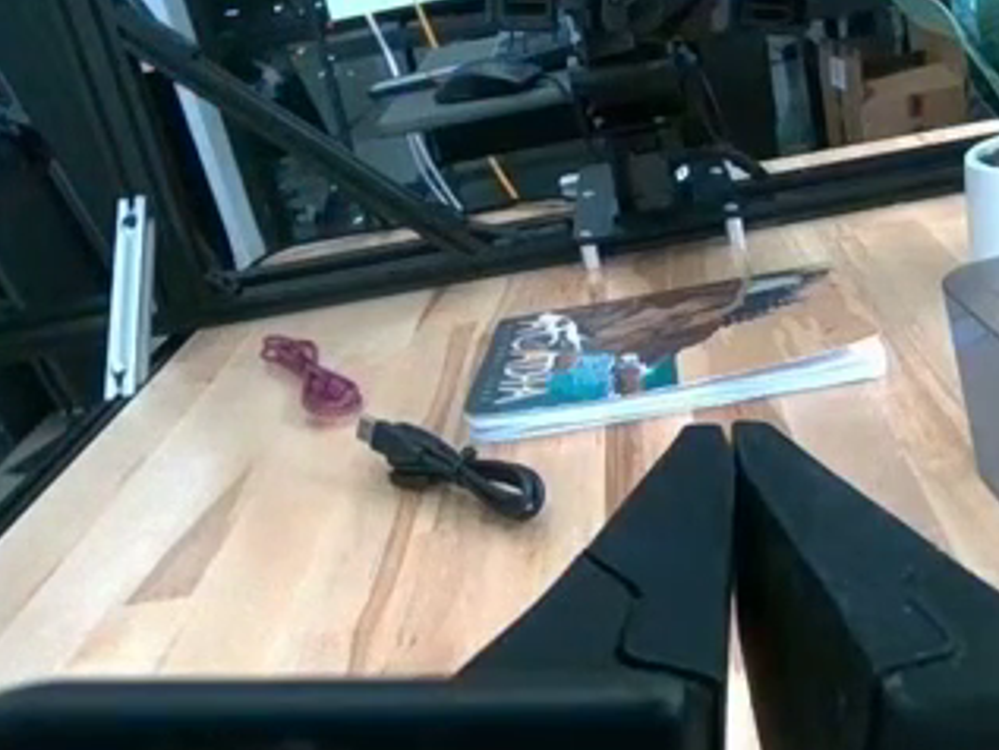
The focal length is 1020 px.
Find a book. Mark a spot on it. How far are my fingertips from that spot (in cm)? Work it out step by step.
Where the fingertips would meet: pixel (740, 456), depth ≈ 10.9 cm
Book: pixel (742, 338), depth ≈ 56.4 cm
Ahead = object depth - fingertip depth = 56.4 - 10.9 = 45.5 cm
Right of the fingertips ≈ 4.5 cm
Down from the fingertips ≈ 1.3 cm
Straight-line distance = sqrt(ahead^2 + right^2 + down^2) = sqrt(45.5^2 + 4.5^2 + 1.3^2) = 45.7 cm
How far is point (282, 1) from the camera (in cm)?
351.2
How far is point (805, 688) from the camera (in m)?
0.074
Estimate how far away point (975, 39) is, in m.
0.529
